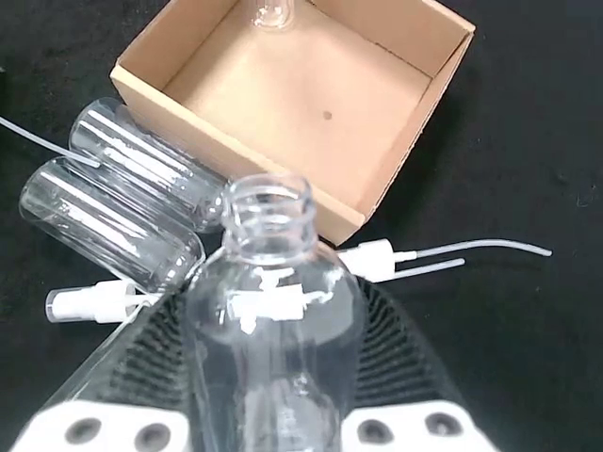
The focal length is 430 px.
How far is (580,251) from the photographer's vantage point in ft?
0.934

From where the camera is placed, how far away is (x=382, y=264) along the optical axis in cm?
25.5

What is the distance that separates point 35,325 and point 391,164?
21.8cm

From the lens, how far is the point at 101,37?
28.3 centimetres

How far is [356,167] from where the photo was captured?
0.921 ft

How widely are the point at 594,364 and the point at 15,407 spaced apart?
0.338m

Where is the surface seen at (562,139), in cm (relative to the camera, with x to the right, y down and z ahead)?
(18.9, -5.9, 30.5)

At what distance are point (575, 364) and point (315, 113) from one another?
22.8 centimetres

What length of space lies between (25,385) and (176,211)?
122mm

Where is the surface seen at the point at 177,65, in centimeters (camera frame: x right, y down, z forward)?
(-7.5, -10.0, 27.4)

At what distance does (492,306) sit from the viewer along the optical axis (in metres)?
0.268

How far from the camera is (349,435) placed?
7.7cm

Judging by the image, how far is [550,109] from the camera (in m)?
0.311

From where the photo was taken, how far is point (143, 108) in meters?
0.234
